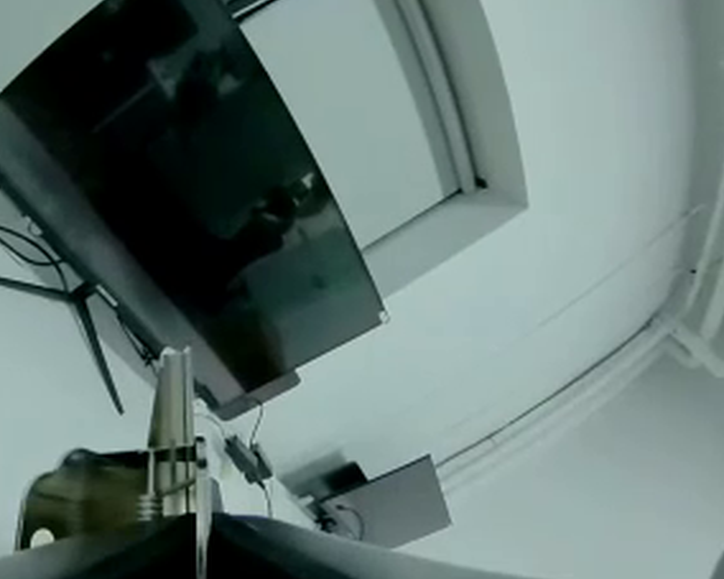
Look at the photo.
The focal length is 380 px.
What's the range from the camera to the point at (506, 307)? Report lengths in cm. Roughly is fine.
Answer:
Approx. 131 cm.
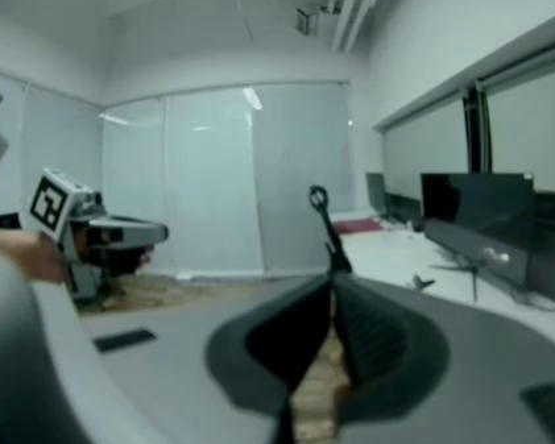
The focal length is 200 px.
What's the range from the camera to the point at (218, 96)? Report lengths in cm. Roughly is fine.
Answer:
Approx. 219 cm.
